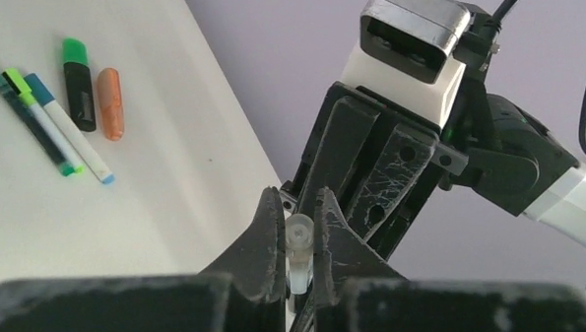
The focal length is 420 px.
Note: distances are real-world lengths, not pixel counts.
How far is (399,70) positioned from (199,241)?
360mm

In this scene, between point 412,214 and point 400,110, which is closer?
point 400,110

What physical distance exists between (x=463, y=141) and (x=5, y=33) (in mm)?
416

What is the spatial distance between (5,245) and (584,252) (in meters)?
0.76

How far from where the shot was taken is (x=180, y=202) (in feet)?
1.64

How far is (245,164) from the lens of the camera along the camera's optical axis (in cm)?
67.7

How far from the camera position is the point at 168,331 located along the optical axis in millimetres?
32

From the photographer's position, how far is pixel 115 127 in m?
0.44

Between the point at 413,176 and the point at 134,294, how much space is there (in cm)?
17.8

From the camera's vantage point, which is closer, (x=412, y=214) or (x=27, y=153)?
(x=412, y=214)

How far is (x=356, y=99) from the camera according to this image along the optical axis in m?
0.21

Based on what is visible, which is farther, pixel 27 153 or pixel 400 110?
pixel 27 153

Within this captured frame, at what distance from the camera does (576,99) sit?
2.073 ft

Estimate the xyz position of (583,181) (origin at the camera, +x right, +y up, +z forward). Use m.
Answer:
(0.205, -0.011, 0.290)

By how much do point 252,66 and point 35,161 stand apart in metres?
0.49

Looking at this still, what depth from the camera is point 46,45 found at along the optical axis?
43.4 cm

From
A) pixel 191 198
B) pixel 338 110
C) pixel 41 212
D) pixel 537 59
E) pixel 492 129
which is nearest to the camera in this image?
pixel 338 110

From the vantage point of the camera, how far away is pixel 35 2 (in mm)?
451

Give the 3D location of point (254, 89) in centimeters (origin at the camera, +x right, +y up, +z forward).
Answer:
(-7.2, 14.6, 80.1)

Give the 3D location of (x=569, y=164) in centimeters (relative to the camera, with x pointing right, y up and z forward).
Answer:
(19.6, 0.1, 29.1)

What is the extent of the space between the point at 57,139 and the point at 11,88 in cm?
5.6

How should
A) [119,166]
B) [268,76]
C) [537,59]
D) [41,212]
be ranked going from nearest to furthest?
1. [41,212]
2. [119,166]
3. [537,59]
4. [268,76]

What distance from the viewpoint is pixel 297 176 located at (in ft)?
0.82
